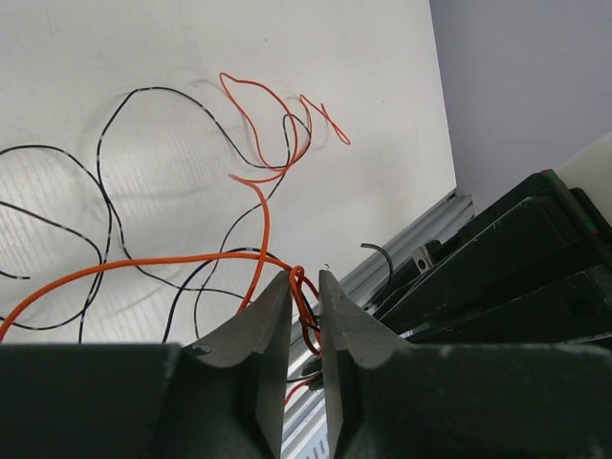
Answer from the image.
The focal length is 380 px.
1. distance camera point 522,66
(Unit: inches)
It's roughly 25.2 inches from the lens.
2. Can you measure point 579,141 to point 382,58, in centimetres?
The distance is about 38.7 centimetres.
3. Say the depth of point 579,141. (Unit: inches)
Around 24.8 inches.
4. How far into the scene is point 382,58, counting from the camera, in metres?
Roughly 0.512 metres from the viewpoint.
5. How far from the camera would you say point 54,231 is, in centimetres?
Its depth is about 22.2 centimetres.
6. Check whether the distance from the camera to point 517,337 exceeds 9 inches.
No.
